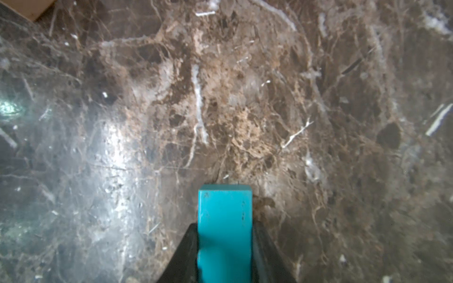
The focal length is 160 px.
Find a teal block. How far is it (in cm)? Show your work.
Position in the image: (224, 260)
Endpoints: (198, 233), (251, 234)
Size in pixels = √((251 - 198)² + (234 - 233)²) = 53 px
Real size ≈ 2.9 cm
Depth = focal length × real size / size in pixels = 160 × 2.9 / 53 = 8.8 cm
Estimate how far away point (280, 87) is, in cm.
10.3
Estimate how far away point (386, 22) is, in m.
0.106
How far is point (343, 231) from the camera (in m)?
0.101
